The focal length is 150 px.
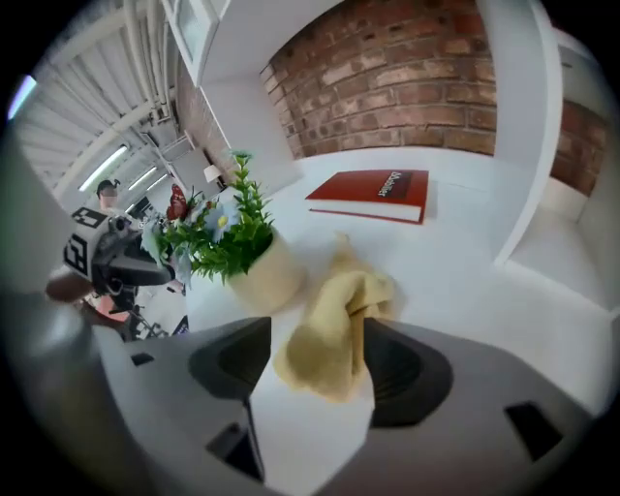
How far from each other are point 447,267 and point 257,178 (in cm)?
64.5

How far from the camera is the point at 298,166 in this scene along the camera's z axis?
614 mm

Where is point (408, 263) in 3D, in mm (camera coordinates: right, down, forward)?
(128, 22, 180)

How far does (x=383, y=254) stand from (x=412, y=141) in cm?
38.3

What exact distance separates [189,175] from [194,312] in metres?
2.415

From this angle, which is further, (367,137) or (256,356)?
(367,137)

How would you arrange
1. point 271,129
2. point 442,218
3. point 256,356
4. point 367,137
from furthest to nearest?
point 271,129 → point 367,137 → point 442,218 → point 256,356

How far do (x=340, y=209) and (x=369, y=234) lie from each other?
99mm

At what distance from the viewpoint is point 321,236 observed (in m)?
0.279

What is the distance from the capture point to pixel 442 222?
203 millimetres

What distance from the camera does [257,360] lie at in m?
0.071

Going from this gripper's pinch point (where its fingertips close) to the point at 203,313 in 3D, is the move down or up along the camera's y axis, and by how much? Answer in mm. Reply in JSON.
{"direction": "down", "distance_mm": 74}

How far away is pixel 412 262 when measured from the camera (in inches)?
7.04

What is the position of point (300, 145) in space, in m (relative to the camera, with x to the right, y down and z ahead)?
(-0.067, -0.495, 0.629)

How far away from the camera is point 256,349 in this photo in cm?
7.1

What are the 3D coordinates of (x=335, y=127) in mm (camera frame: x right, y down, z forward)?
(79, -445, 452)

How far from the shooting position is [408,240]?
20.4 centimetres

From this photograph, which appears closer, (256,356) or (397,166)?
(256,356)

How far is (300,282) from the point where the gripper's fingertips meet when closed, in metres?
0.104

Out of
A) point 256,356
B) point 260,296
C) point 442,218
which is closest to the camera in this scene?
point 256,356

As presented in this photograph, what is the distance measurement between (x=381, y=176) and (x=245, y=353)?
14.88 inches

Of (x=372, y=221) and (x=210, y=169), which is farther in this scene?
(x=210, y=169)

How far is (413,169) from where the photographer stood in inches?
12.22

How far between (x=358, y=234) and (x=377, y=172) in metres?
0.199

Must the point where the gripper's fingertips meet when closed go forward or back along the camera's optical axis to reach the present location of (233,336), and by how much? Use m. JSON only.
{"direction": "back", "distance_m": 0.049}

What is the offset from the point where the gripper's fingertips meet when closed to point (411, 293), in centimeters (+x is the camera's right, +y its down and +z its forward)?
(12.2, 0.1, 4.5)

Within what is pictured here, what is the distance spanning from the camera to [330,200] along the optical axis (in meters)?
0.302
